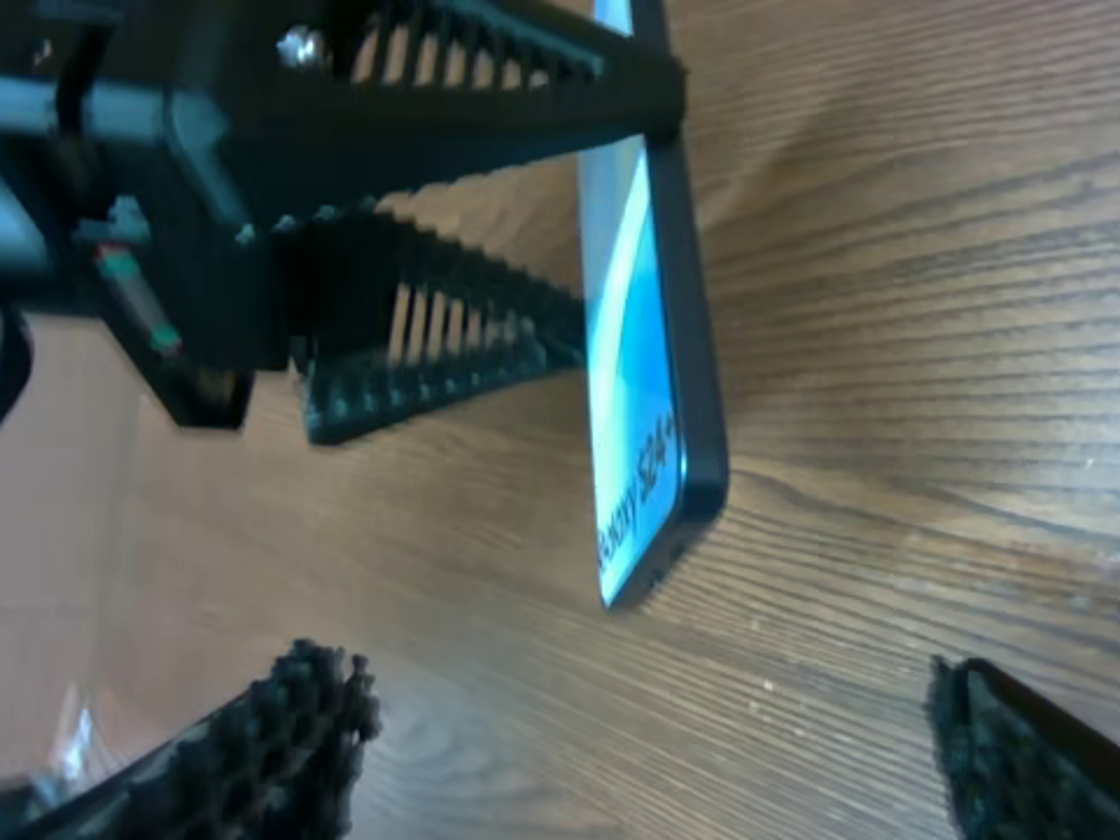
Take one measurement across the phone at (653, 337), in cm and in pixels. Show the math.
Physical size ~ 8.2 cm
Edges: (642, 138), (666, 573)
Size in the image = sqrt((666 - 642)**2 + (573 - 138)**2) = 436 px
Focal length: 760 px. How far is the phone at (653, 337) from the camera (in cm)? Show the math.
Depth = focal length * physical size / size in the image = 760 * 8.2 / 436 = 14.3 cm
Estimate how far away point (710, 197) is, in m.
0.33
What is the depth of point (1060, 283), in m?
0.24
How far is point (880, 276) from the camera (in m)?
0.28
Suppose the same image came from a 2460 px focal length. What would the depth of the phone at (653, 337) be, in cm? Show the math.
Depth = focal length * physical size / size in the image = 2460 * 8.2 / 436 = 46.3 cm
